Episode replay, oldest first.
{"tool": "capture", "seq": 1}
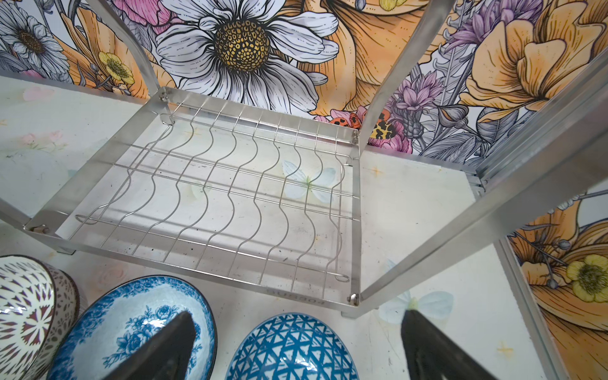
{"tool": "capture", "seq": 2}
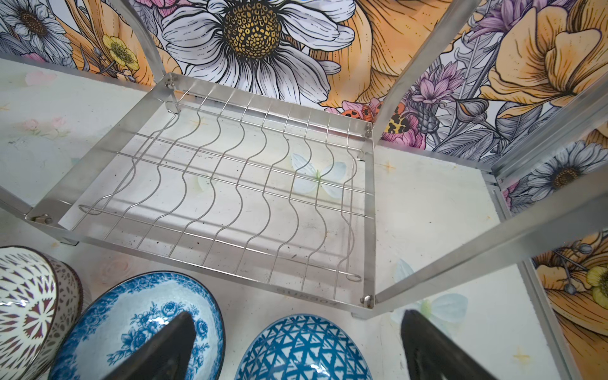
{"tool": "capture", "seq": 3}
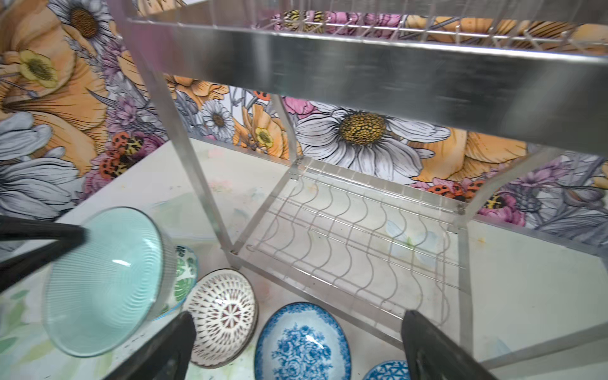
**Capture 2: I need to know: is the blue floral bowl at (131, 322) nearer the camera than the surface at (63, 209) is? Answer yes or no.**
yes

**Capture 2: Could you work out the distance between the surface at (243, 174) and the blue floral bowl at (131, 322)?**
Somewhere around 0.226 m.

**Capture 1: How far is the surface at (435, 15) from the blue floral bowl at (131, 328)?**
The distance is about 0.404 m.

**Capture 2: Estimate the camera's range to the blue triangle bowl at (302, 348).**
0.181 m, roughly.

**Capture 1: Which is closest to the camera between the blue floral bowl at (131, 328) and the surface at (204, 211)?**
The blue floral bowl at (131, 328), by the look of it.

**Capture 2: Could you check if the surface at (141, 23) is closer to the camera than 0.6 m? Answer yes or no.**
yes

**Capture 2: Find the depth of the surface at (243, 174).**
That's 0.357 m.

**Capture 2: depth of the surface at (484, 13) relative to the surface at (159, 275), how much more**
Around 0.106 m deeper.

